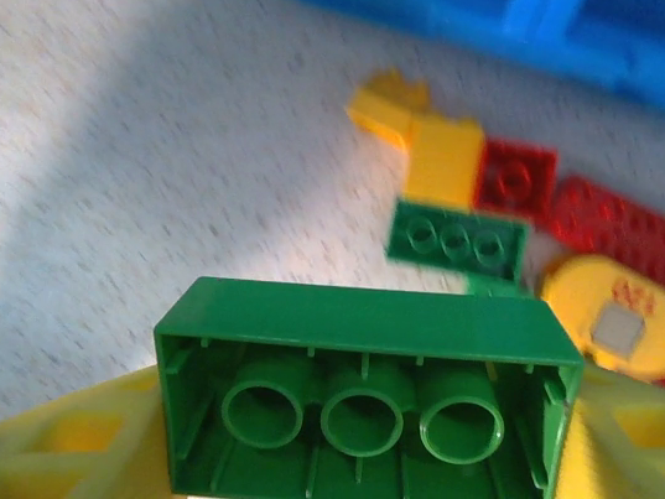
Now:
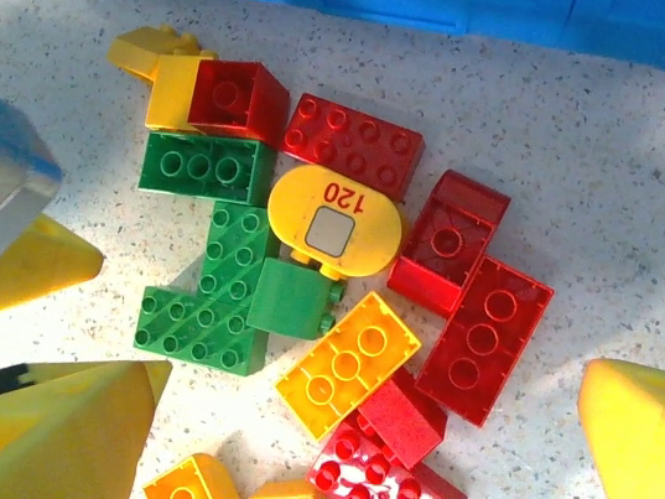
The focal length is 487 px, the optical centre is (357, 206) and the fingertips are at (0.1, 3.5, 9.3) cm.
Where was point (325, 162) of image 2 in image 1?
[598, 251]
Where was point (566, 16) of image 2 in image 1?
out of view
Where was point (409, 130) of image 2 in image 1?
out of view
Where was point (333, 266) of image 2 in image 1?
[618, 361]
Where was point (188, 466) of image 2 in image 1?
out of view
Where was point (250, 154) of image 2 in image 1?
[515, 233]
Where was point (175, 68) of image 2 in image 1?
[439, 135]
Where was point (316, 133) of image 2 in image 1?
[589, 219]
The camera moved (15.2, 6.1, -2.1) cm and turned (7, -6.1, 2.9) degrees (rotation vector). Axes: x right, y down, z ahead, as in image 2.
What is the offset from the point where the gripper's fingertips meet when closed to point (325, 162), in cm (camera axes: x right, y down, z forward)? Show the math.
Same point in image 1: (598, 251)
Lens distortion: small
With the camera's turn undone = (598, 251) rotated by (-7, 6.1, -2.9) degrees = (675, 302)
Disparity in x = 675 - 325 = 350 px
Pixels from centre = 675 - 357 = 318 px
Depth = (focal length * move right - pixels from centre * move ahead) / disparity = (487 * 15.2 - 318 * (-2.1)) / 350 = (7402.4 - (-667.8)) / 350 = 8070.2 / 350 = 23.1 cm
Right of the camera = (x - centre x) * depth / focal length = (325 - 357) * 23.1 / 487 = -1.5 cm
Down from the camera = (y - centre y) * depth / focal length = (162 - 206) * 23.1 / 487 = -2.1 cm
Offset = (right, down, depth) - fingertips = (-1.5, -2.1, 23.1) - (0.1, 3.5, 9.3) = (-1.6, -5.6, 13.8) cm
Would closing now pinch that exact spot? no
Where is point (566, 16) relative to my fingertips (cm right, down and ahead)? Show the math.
Same point in image 1: out of view, so can't triangulate
Estimated depth: about 18.3 cm
Right of the camera: about 8.0 cm
Down from the camera: about -7.2 cm
Offset = (right, down, depth) - fingertips = (8.0, -7.2, 18.3) - (0.1, 3.5, 9.3) = (7.9, -10.7, 9.0) cm
Would closing now pinch that exact spot? no
